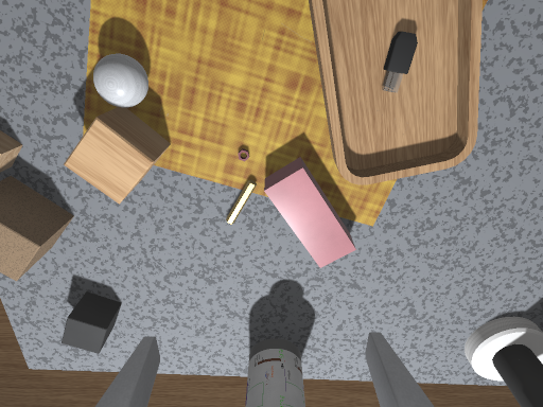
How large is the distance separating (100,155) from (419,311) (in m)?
0.373

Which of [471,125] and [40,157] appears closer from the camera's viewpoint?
[471,125]

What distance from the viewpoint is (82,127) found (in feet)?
0.996

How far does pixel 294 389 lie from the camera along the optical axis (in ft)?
1.200

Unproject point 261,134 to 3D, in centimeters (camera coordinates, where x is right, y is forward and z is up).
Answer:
(-0.9, 30.5, 6.3)

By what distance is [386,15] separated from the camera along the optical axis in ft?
0.854

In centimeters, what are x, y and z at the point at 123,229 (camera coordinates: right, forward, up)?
(-15.3, 35.0, -2.7)

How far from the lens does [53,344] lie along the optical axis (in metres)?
0.426

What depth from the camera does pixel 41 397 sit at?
1.921m

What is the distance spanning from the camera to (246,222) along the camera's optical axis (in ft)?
1.134

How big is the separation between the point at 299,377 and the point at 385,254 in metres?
0.172

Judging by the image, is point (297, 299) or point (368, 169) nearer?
point (368, 169)

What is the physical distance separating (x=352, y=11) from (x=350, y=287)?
27.4 cm

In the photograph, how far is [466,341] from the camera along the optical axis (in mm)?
419

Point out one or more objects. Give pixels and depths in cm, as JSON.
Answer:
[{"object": "nut", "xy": [243, 158], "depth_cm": 31.2}, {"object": "ball", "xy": [121, 81], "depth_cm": 24.9}, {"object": "cube", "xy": [117, 153], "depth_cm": 26.1}, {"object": "box", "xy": [27, 227], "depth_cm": 29.7}, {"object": "block", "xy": [309, 212], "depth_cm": 30.7}, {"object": "plug", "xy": [399, 59], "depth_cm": 26.3}]

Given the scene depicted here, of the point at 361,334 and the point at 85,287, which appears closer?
the point at 85,287

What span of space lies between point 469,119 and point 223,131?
0.207m

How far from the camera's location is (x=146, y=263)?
0.369 m
